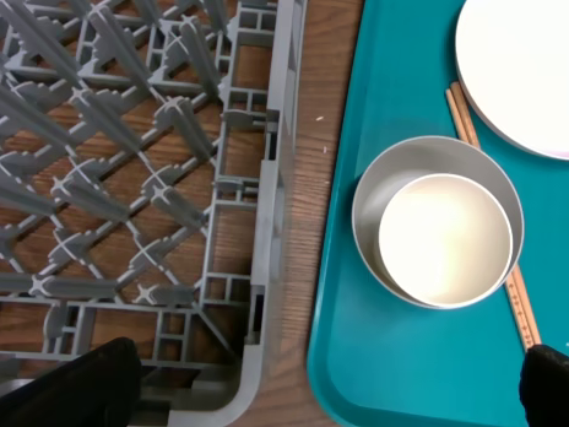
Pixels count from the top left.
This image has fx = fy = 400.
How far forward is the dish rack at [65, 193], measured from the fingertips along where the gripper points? 0.121 m.
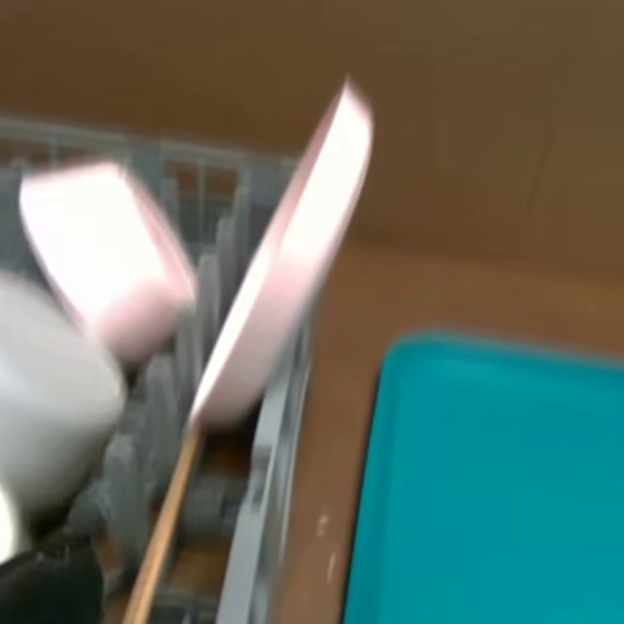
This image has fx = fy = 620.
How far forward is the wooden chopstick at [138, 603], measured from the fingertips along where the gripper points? 0.107 m.
